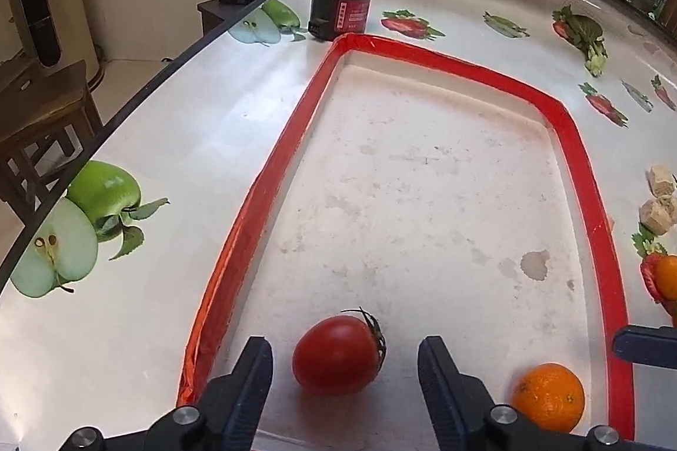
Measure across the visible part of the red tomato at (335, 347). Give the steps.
Physical size ~ 3.1 cm
Endpoints: (324, 318), (353, 393)
Size in the image = sqrt((353 - 324)**2 + (393 - 318)**2) = 80 px
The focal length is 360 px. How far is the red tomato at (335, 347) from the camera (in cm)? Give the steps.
Distance = focal length * physical size / size in the image = 360 * 3.1 / 80 = 13.9 cm
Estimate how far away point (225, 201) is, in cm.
19.3
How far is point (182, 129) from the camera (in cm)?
20.9
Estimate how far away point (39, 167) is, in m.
1.038
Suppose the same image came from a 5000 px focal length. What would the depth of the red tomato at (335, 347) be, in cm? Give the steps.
Distance = focal length * physical size / size in the image = 5000 * 3.1 / 80 = 193.8 cm
